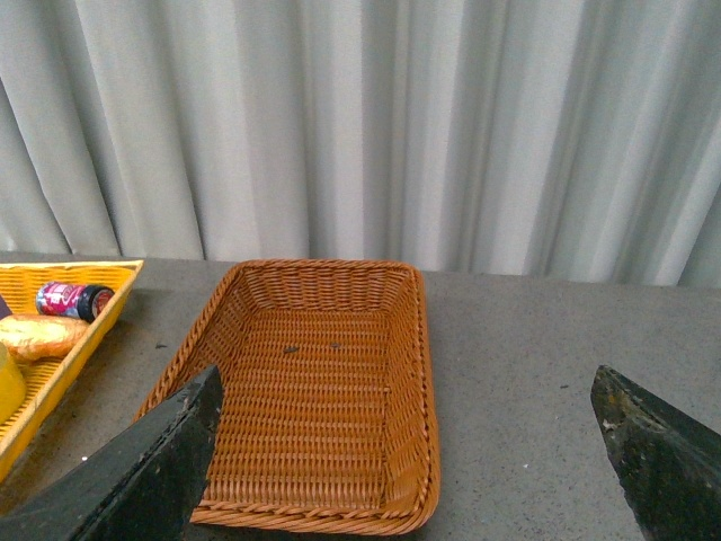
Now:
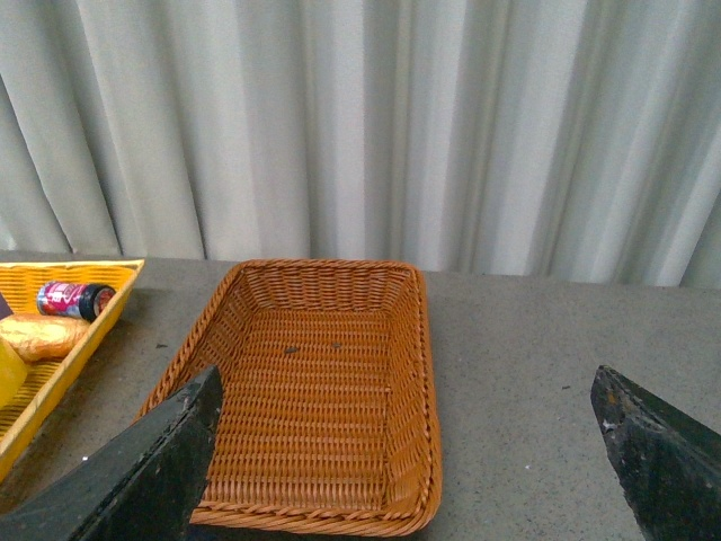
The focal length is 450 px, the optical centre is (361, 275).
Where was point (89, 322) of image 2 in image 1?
[88, 323]
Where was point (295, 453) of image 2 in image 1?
[294, 453]
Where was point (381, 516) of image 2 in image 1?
[379, 515]
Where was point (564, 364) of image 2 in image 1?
[563, 363]
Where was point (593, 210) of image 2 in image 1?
[591, 209]
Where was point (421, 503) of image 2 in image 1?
[420, 501]
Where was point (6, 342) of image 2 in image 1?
[5, 341]
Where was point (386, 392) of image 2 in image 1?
[385, 392]
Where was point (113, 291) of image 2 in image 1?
[111, 292]
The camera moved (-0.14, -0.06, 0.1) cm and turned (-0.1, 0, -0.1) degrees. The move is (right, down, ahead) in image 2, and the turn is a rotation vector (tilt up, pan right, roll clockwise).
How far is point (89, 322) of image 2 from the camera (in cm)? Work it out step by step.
Match in image 1: (88, 323)
Lens distortion: small
With the camera's turn undone = (88, 323) rotated by (0.1, 0, 0.1) degrees = (88, 322)
Shift in x = 88 − 89 = -1 px, too small to triangulate
Depth ≈ 54.4 cm
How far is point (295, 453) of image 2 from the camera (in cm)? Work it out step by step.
Match in image 1: (294, 453)
Lens distortion: small
With the camera's turn undone = (294, 453) rotated by (0.1, 0, 0.1) degrees = (294, 452)
Shift in x = 294 − 295 = -1 px, too small to triangulate
Depth ≈ 39.5 cm
